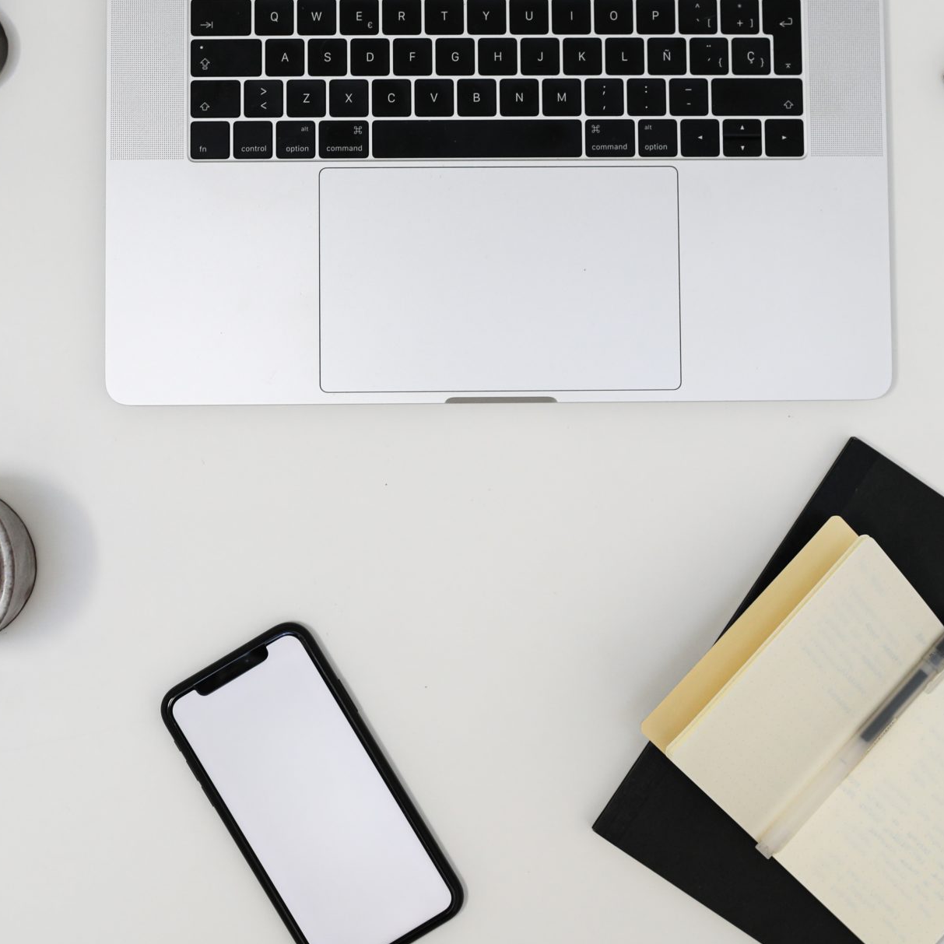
**Question:** How far is the laptop keyboard near x=500, y=48 away from the open notebook near x=908, y=775, in m?
**Answer:** 0.363

